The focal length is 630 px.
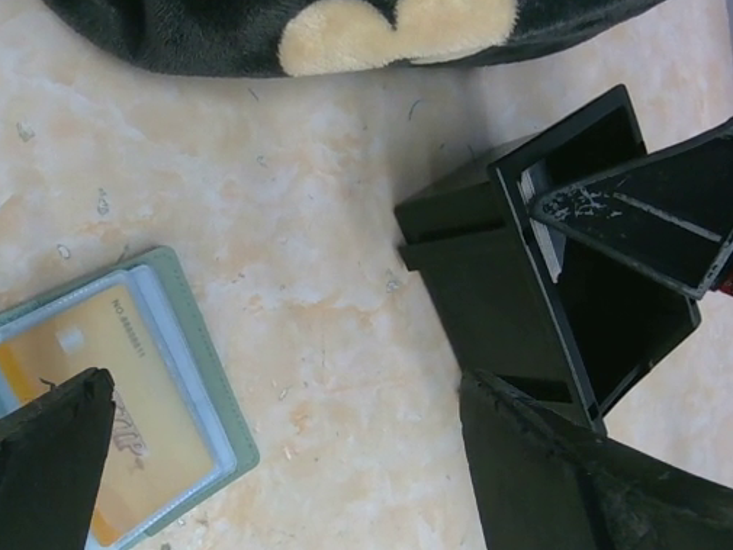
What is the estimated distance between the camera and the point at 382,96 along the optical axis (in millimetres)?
344

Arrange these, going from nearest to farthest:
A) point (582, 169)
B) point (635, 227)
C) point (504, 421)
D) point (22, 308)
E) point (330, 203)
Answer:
point (504, 421)
point (22, 308)
point (635, 227)
point (330, 203)
point (582, 169)

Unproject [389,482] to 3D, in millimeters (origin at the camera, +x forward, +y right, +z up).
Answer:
(323, 11, -107)

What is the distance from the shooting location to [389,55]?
243 millimetres

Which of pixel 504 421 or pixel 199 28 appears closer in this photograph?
pixel 504 421

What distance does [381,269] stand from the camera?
0.332 m

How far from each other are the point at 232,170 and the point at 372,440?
15.0 centimetres

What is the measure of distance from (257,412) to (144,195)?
108 mm

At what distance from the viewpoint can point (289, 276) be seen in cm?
29.5

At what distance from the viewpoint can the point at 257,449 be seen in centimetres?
27.6

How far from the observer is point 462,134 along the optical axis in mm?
382

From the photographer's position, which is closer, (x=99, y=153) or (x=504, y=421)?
(x=504, y=421)

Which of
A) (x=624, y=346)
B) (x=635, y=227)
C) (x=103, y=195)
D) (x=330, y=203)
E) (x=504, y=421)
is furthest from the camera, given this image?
(x=624, y=346)

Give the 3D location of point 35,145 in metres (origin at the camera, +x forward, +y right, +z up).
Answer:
(0.227, -0.126, 0.050)

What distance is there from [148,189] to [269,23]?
85mm

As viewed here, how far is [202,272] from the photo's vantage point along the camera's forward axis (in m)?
0.266

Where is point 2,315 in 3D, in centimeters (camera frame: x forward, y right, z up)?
(20.9, -13.0, -1.4)

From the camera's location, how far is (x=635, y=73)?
51.6cm

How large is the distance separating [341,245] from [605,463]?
232 mm

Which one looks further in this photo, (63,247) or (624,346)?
(624,346)

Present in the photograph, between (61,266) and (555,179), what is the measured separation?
0.238m

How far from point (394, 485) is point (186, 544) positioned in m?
0.116

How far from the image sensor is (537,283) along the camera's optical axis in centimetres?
29.3
